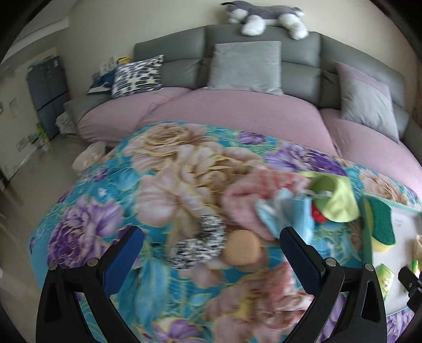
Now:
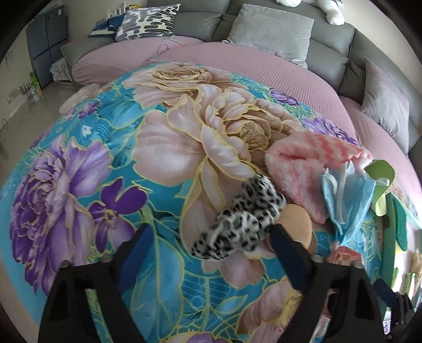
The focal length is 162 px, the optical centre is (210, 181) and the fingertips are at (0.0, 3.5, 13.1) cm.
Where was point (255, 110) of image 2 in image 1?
[222, 160]
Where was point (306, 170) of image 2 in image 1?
[248, 203]
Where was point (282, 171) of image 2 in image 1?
[231, 207]
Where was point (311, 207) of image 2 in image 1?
[258, 229]
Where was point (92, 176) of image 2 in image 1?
[111, 224]
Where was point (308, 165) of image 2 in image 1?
[249, 199]
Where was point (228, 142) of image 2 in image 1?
[197, 192]
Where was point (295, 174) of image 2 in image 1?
[240, 208]
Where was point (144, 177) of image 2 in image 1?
[143, 222]
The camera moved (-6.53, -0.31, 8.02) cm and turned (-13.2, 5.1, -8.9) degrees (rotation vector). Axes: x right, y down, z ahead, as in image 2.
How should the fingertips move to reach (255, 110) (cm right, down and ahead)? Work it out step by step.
In image 1: (222, 160)
Lens distortion: too large to triangulate
Estimated depth ≈ 23.4 cm
Right of the camera ≈ 7.2 cm
Down from the camera ≈ -11.3 cm
From the fingertips = (right, down, depth) - fingertips = (7.2, -11.3, 23.4) - (0.0, 3.5, 13.1) = (7.2, -14.8, 10.3) cm
Between the fingers? no
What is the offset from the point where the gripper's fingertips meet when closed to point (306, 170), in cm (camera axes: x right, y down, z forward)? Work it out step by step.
In image 1: (248, 203)
Lens distortion: too large to triangulate
Estimated depth ≈ 14.0 cm
Right of the camera ≈ 9.5 cm
Down from the camera ≈ -1.1 cm
From the fingertips = (right, down, depth) - fingertips = (9.5, -1.1, 14.0) - (0.0, 3.5, 13.1) = (9.5, -4.6, 0.9) cm
Between the fingers? no
